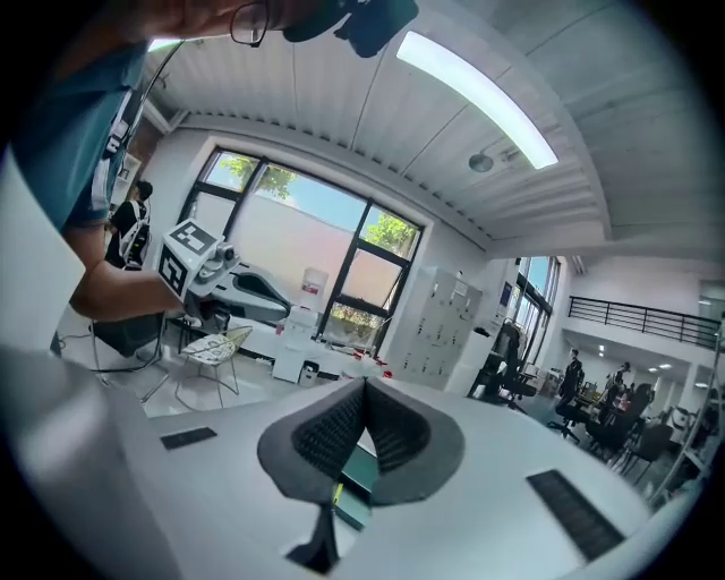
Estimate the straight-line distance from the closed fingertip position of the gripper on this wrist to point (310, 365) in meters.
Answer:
2.905

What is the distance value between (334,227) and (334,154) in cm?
131.1

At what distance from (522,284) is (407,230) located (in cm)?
435.7

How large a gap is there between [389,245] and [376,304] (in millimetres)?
1230

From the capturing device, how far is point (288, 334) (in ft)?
7.596

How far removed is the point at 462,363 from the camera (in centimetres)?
277.1

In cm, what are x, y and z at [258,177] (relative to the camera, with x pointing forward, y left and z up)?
(272.7, 205.9, 218.0)

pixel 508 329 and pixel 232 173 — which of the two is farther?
pixel 508 329

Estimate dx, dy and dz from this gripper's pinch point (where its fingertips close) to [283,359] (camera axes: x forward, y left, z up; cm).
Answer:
(220.9, 118.0, -101.9)

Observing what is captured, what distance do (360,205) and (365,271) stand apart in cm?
132.7

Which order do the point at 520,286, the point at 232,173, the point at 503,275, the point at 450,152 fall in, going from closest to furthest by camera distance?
the point at 450,152 → the point at 232,173 → the point at 503,275 → the point at 520,286

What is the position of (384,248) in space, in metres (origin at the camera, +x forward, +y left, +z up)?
(3.402, -0.427, 0.794)

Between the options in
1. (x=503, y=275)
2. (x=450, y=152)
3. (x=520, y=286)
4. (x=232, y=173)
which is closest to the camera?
(x=450, y=152)

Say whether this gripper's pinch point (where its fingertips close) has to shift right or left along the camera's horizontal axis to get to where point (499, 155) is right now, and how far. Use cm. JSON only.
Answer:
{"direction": "right", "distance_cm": 169.4}

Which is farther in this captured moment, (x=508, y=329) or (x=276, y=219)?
(x=508, y=329)

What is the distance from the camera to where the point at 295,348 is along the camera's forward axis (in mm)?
2324

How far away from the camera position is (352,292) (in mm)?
3317

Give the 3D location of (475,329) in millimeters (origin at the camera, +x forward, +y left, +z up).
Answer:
(3002, -2211, -818)

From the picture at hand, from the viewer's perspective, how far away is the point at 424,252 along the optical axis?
314.7 centimetres

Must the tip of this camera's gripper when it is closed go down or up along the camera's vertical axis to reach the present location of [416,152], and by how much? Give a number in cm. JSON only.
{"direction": "up", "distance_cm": 204.7}

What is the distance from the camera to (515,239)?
9.070 ft

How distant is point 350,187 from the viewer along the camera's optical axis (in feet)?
10.000

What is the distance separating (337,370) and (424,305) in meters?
1.898

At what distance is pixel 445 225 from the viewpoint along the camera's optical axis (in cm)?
318.8

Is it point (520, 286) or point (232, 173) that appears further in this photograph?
point (520, 286)

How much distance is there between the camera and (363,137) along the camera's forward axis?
214.0 centimetres

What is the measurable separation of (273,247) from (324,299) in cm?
137.1
